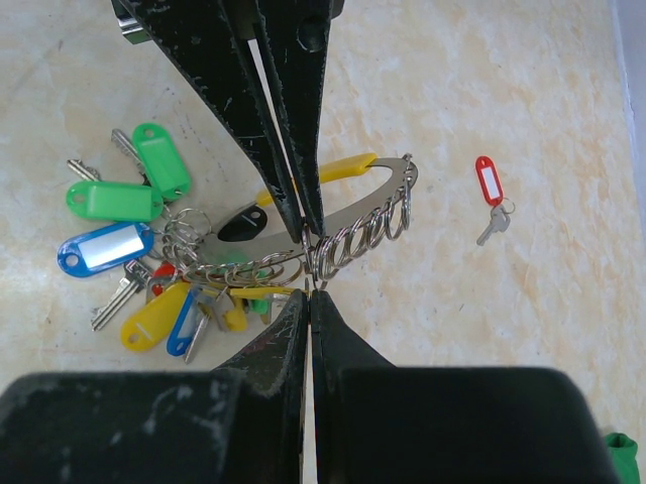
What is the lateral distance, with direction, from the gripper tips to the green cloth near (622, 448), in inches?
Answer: Right by 11.7 in
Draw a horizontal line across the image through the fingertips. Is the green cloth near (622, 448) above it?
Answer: No
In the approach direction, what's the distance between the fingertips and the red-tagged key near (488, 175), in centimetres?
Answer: 20.9 cm
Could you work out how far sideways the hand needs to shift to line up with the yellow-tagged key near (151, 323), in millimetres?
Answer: Left by 91 mm
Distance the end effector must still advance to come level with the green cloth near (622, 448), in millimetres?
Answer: 13 mm
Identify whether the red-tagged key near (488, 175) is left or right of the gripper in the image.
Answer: Right
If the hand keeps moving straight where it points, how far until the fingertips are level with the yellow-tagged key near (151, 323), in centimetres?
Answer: 2.7 cm
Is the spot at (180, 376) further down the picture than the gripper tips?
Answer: Yes
